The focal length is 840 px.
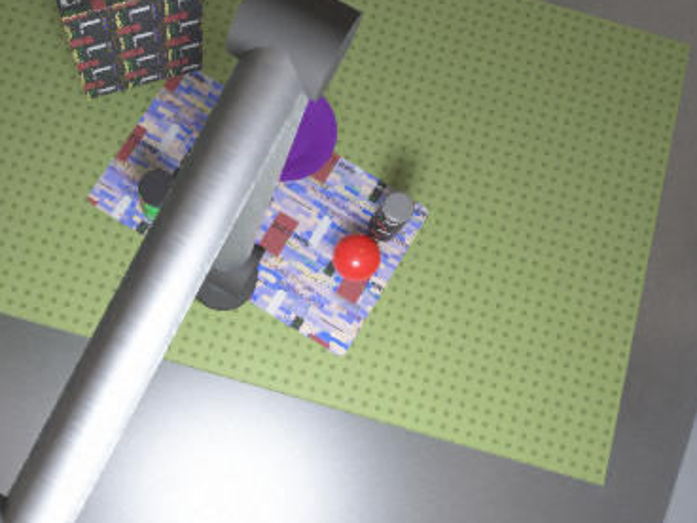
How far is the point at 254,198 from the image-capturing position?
1042mm

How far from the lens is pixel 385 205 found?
1374mm

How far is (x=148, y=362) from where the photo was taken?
2.515ft

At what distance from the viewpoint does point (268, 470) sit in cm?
201.2

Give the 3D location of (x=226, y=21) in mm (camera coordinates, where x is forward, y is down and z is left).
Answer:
(1548, -437, 226)

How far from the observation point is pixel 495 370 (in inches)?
58.39

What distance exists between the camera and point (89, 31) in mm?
1260

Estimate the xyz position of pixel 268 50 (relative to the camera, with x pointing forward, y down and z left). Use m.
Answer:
(0.772, -0.191, 0.074)

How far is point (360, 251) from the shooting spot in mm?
1404

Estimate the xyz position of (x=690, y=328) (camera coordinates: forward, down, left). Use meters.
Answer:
(2.288, 0.178, -0.879)

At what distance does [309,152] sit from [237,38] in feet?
2.40

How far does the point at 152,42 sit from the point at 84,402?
2.584ft

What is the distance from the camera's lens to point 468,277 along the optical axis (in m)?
1.51

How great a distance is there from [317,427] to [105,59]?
1.07 meters

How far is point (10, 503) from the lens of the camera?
74.7cm
